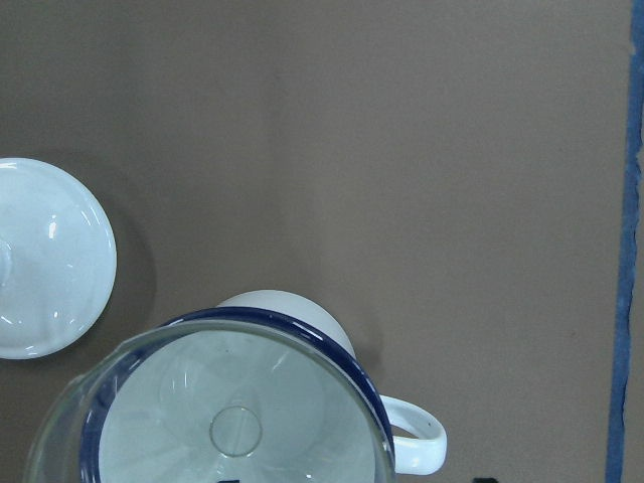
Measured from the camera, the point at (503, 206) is 25.5 cm away.
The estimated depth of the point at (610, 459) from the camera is 25.8 cm.
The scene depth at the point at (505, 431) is 25.8 cm.
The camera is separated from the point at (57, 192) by 24.3 cm.
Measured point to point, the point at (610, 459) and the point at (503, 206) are 15.3 cm apart.
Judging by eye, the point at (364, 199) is 25.5 cm from the camera.
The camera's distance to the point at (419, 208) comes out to 25.5 cm.
